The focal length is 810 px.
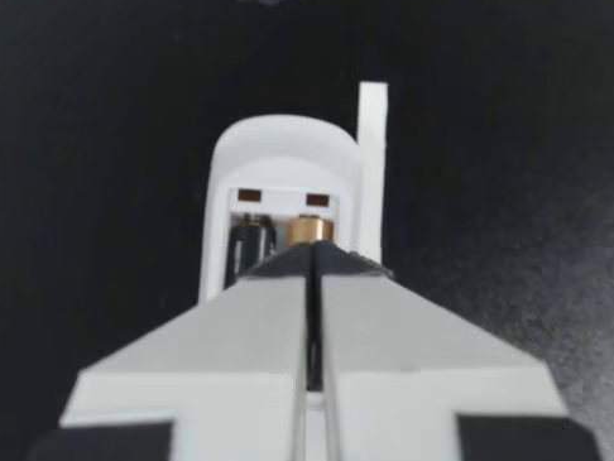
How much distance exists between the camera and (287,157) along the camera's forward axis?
0.772ft

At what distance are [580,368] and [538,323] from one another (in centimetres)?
1.8

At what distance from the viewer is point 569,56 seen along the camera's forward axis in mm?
267

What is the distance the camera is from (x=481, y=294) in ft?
0.816

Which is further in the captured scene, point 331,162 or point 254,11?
point 254,11

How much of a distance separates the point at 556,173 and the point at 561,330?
50 millimetres

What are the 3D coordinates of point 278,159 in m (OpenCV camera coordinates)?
(-0.008, -0.021, 0.235)

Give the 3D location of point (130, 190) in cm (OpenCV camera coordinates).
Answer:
(-5.6, -1.3, 25.7)

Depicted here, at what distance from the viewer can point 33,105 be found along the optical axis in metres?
0.263

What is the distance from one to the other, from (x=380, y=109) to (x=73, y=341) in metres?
0.121

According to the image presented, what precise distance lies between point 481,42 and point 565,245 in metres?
0.073

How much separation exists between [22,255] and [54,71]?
62 millimetres

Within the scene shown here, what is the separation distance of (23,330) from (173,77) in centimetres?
9.3

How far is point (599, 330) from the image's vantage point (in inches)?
9.68

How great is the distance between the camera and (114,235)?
0.253 m

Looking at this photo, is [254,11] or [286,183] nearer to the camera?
[286,183]

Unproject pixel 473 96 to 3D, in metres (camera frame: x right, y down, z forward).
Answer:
(0.055, -0.044, 0.264)

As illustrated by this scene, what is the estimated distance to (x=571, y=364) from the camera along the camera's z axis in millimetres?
244

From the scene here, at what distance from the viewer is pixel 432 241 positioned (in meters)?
0.253

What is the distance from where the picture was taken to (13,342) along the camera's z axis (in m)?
0.245
